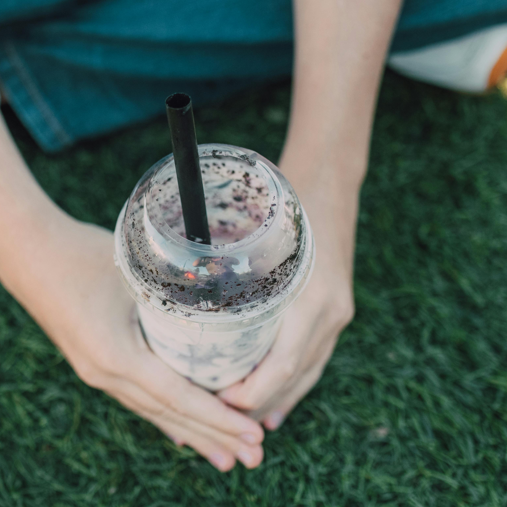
To grasp the blended milkshake drink, the gripper must open about 8.9 cm.
The black plastic straw has a width of 1.0 cm.
Comparing how far the blended milkshake drink and the white shoe located at <465, 58> are from the camera, the nearer is the blended milkshake drink.
The distance from the camera to the black plastic straw is 34.8 cm.
Going straight from the blended milkshake drink located at <217, 275> to the black plastic straw located at <187, 166> covers 5.0 cm.
